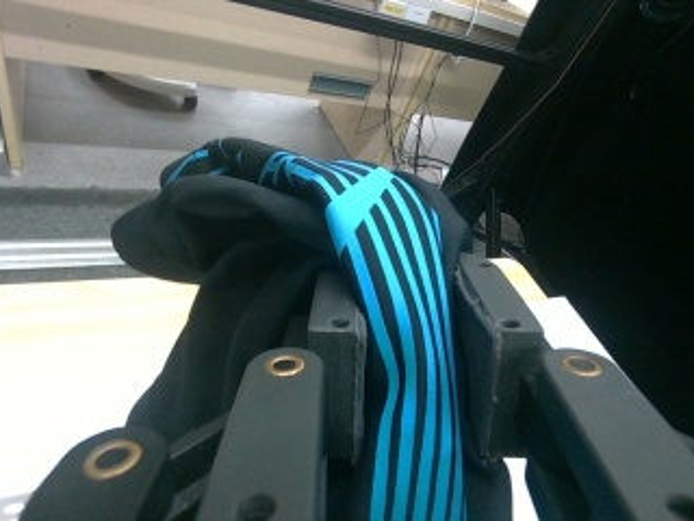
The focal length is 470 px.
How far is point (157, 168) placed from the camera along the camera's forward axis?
1567mm

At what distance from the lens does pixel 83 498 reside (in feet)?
0.170

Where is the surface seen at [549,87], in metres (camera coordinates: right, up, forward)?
(0.580, 0.493, 1.318)

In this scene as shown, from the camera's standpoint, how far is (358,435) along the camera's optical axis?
0.078m

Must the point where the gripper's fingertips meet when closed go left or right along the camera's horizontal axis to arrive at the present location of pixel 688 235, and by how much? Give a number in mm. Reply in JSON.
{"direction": "right", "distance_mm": 883}

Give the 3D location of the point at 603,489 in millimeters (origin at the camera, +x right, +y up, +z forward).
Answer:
(28, -25, 50)

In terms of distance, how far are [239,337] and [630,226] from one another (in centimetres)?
150.5

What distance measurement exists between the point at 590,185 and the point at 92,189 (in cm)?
152.6

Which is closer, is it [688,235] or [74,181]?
[688,235]

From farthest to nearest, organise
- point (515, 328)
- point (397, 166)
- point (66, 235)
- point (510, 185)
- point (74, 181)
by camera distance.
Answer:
point (397, 166), point (510, 185), point (74, 181), point (66, 235), point (515, 328)

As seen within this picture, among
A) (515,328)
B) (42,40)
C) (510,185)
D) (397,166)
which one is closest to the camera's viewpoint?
(515,328)

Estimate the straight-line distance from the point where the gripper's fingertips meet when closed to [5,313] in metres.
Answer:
0.435

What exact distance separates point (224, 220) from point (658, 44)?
1.548 metres

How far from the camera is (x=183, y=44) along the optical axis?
1277mm

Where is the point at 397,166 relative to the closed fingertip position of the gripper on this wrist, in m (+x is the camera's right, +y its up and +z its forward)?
(0.192, 0.386, 1.773)

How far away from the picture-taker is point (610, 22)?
1221 mm

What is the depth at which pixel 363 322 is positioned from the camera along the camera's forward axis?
0.268ft

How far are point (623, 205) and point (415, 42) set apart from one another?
2.593 feet

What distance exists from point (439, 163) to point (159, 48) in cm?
114.7

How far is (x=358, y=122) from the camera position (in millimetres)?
1918

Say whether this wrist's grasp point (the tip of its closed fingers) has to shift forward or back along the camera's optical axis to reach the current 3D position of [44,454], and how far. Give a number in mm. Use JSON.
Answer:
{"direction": "forward", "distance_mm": 225}

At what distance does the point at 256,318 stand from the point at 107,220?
1.432m

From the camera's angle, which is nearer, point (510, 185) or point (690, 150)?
point (690, 150)

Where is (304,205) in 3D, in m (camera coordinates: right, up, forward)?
(-0.009, 0.012, 0.100)

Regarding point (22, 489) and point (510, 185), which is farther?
point (510, 185)

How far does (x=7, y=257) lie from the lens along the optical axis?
1190mm

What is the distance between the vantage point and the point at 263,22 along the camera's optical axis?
4.288 ft
